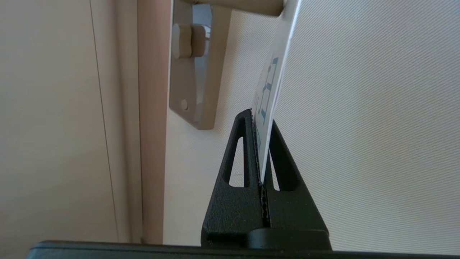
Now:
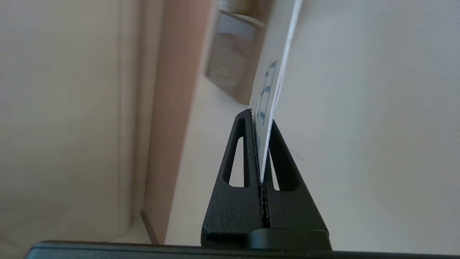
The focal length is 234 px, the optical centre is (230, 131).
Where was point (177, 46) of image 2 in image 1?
[152, 83]
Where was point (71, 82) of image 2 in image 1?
[59, 126]
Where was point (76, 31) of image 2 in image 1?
[60, 81]
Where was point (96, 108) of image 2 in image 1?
[85, 146]
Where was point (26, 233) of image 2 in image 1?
out of view
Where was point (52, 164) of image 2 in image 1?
[48, 204]
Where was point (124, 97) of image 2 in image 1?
[111, 132]
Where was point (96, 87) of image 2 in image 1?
[83, 127]
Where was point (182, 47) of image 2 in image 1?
[156, 83]
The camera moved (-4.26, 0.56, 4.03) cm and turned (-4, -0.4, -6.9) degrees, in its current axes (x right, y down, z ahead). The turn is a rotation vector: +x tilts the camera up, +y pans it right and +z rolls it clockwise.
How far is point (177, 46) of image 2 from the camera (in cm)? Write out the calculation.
In image 1: (152, 83)
Lens distortion: small
Corrected for the turn = (152, 83) rotated by (4, 0.4, 6.9) degrees = (160, 57)
Parallax in x = 160 - 177 = -17 px
Pixels from centre = 160 - 230 = -70 px
Depth = (focal length * move right - pixels from centre * move ahead) / parallax = (234 * (-4.26) - (-70) * 4.03) / (-17) = (-996.84 - (-282.1)) / (-17) = -714.74 / (-17) = 42.0 cm
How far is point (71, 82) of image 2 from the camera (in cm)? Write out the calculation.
In image 1: (59, 126)
Lens distortion: small
Corrected for the turn = (59, 126) rotated by (4, 0.4, 6.9) degrees = (63, 89)
Parallax in x = 63 - 71 = -8 px, too small to triangulate
Estimated depth: about 41.4 cm
